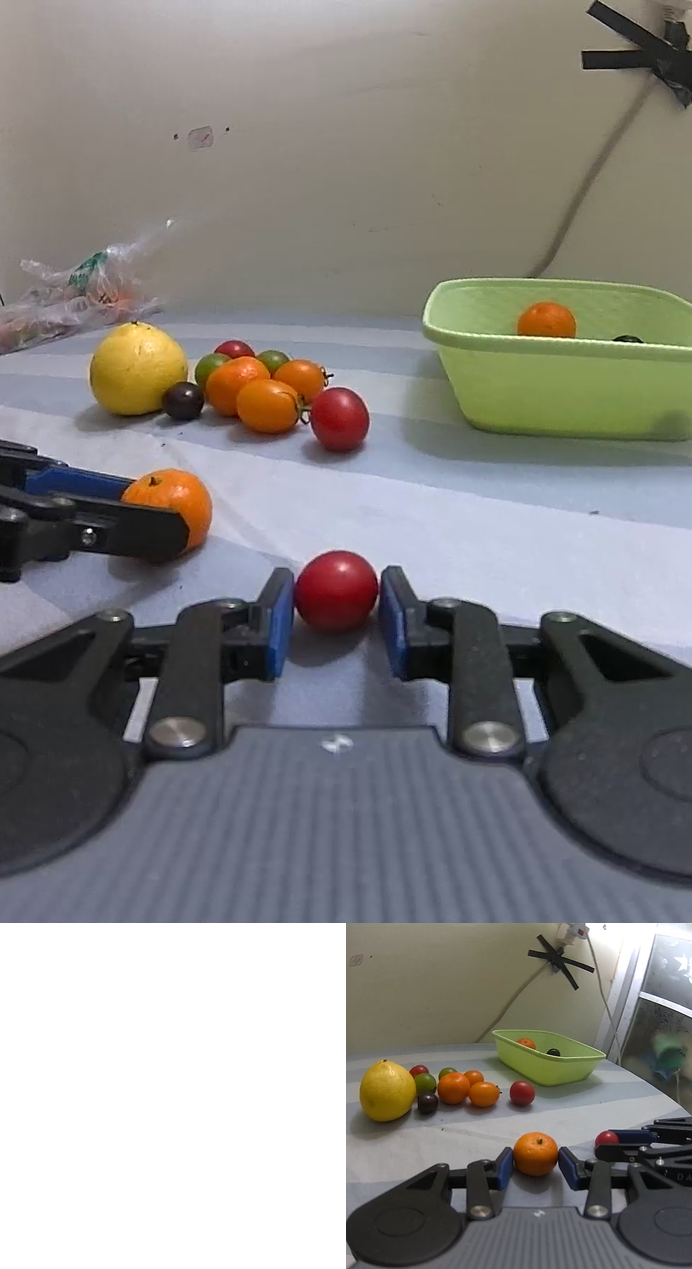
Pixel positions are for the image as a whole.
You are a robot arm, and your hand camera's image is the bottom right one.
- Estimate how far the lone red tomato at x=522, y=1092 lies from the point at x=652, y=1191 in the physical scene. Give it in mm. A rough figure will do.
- Roughly 186 mm.
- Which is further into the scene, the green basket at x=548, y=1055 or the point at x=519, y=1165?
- The green basket at x=548, y=1055.
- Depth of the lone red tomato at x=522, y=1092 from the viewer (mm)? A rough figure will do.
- Roughly 233 mm.
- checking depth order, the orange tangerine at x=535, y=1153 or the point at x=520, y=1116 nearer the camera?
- The orange tangerine at x=535, y=1153.
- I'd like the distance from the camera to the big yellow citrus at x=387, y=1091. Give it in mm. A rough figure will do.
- Roughly 158 mm.
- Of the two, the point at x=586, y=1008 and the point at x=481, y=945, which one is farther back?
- The point at x=586, y=1008.
